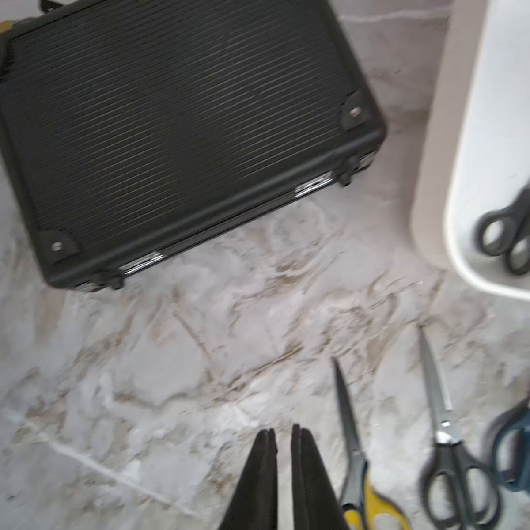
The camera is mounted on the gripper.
Quick check: fingertips to the black case near column 174, row 115, along the approach axis, how far?
Answer:
19.4 centimetres
Quick check: fingertips to the scissors near column 509, row 221, along the approach axis, how far?
Answer:
20.0 centimetres
What's the horizontal offset of the scissors near column 509, row 221 from the tool tip in this view?
Answer:
20.6 centimetres right
